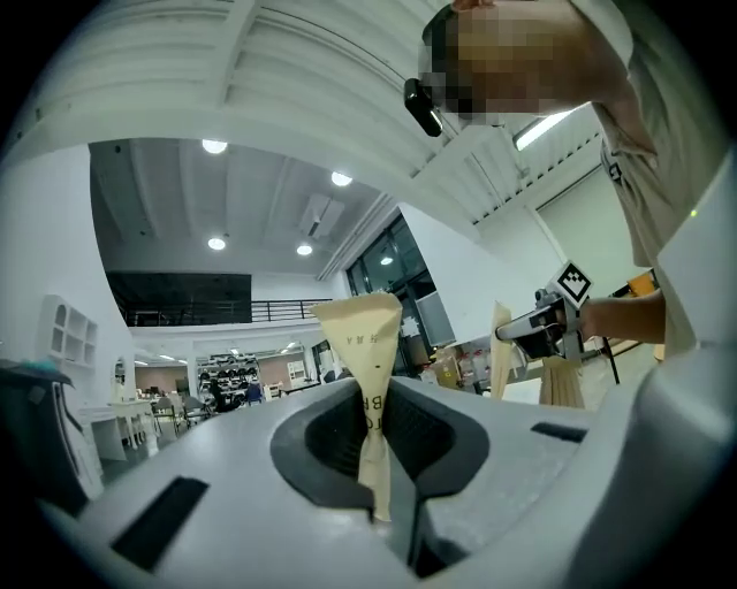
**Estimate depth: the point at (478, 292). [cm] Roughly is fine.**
313 centimetres

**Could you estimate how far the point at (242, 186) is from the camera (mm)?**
4092 millimetres

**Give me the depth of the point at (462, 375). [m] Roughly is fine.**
2.76 metres

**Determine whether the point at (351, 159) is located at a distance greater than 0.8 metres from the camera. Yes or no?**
yes

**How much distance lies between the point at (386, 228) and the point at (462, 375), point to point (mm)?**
4677 millimetres

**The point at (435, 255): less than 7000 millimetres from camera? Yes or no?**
yes

